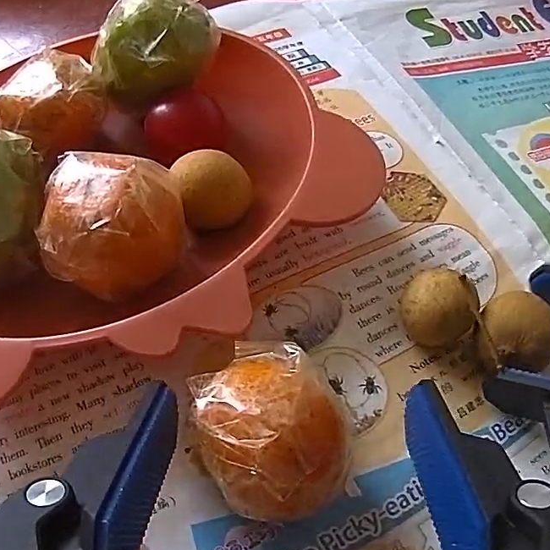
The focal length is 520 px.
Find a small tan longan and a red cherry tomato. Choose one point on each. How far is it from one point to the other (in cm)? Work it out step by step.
Small tan longan: pixel (211, 180), depth: about 15.4 cm
Red cherry tomato: pixel (187, 123), depth: about 16.6 cm
Offset in the image plane: about 2.4 cm
Depth offset = 16.6 - 15.4 = 1.2 cm
Straight-line distance = sqrt(offset in the image plane^2 + depth offset^2) = sqrt(2.4^2 + 1.2^2) = 2.7 cm
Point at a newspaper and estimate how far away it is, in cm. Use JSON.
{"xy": [535, 131], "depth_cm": 22.0}
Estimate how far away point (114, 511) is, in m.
0.075
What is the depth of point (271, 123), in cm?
18.3
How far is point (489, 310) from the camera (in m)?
0.147
